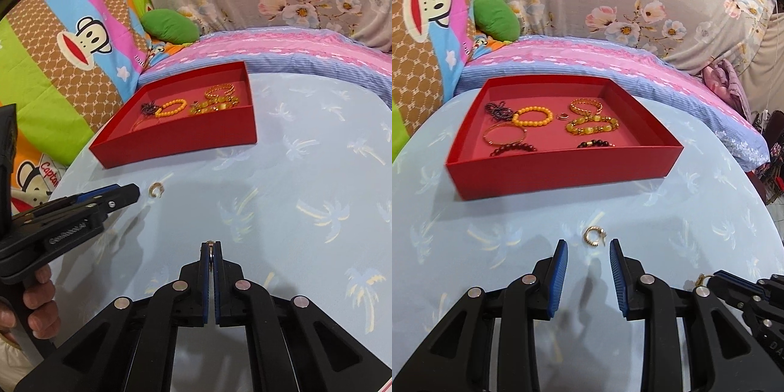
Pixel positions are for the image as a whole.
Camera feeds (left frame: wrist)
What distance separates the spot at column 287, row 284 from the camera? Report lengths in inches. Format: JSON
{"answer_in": 4.5}

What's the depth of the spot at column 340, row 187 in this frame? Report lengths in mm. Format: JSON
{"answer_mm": 141}

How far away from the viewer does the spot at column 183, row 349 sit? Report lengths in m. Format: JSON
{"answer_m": 0.107}

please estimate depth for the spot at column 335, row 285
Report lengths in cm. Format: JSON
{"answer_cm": 9.8}

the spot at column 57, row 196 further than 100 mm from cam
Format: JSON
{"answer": true}

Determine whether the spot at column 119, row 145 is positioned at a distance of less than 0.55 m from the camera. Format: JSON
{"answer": true}

